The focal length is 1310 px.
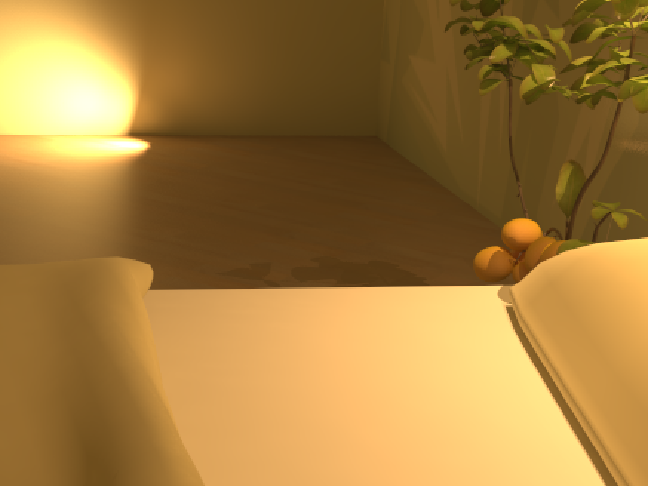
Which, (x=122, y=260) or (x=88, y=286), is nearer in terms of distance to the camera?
(x=88, y=286)

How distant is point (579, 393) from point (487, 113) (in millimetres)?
2343

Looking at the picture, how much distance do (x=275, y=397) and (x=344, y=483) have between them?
20cm

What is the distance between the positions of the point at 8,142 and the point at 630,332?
3221 millimetres

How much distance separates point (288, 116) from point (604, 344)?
328cm

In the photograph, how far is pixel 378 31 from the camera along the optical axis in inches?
182

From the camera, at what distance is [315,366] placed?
151 cm

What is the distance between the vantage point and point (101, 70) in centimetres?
442

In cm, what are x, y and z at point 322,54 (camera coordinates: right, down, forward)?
(0, -66, 459)

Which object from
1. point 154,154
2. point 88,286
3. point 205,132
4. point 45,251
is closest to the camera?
point 88,286

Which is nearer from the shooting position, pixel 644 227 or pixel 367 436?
pixel 367 436

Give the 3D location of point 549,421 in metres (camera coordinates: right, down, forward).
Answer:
(0.23, 0.18, 1.41)

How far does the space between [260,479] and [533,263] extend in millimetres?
961

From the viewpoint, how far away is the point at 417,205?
12.5 feet

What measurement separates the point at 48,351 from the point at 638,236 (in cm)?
178

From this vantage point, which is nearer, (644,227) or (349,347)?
(349,347)

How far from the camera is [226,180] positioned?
13.0 feet

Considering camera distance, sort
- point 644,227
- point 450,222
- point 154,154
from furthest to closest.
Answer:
point 154,154, point 450,222, point 644,227

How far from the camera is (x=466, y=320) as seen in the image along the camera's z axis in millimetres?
1691

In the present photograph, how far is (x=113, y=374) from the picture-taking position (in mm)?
1218

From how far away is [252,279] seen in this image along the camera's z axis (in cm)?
305

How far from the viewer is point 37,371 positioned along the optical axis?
1.33m

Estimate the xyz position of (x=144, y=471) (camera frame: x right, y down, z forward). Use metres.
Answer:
(-0.13, 0.16, 0.96)
